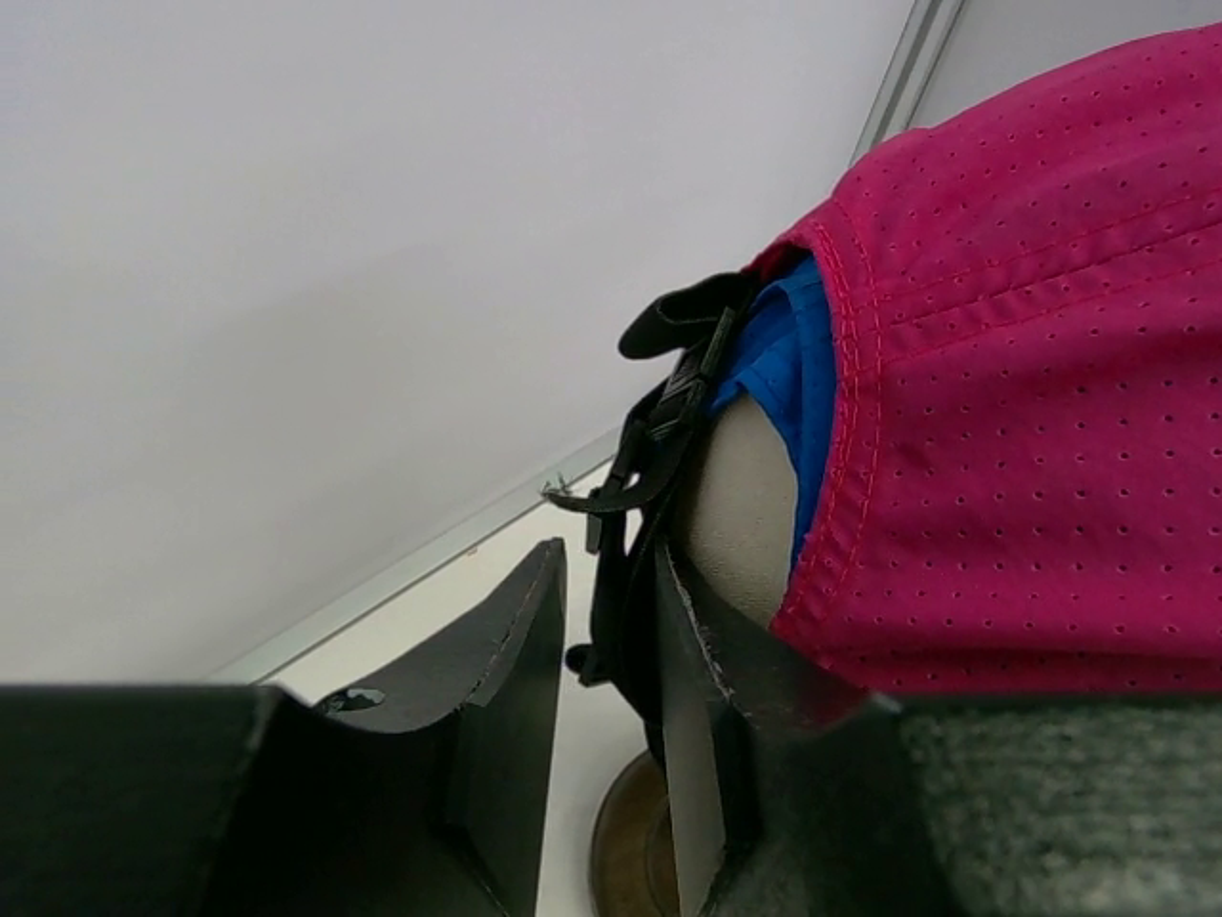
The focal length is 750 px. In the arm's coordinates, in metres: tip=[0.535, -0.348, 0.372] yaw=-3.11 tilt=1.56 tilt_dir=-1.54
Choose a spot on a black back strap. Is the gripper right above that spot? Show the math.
Black back strap: pixel (640, 478)
Where the gripper would land: (606, 556)
Error right in the image ≈ 0.003 m
Error up in the image ≈ 0.003 m
Image right, in the arm's axes = (cos(yaw), sin(yaw)) = (cos(-3.11), sin(-3.11)) = (-1.000, -0.032)
Image up, in the arm's axes = (-sin(yaw), cos(yaw)) = (0.032, -1.000)
Move = error right × image right + error up × image up = 0.003 × (-1.000, -0.032) + 0.003 × (0.032, -1.000) = (-0.003, -0.003) m
New position = tip + move = (0.535, -0.348) + (-0.003, -0.003) = (0.532, -0.351) m
Length of the move = √((-0.003)² + (-0.003)²) = 0.004 m
Lined up (within 0.02 m)? 0.004 < 0.02, so yes
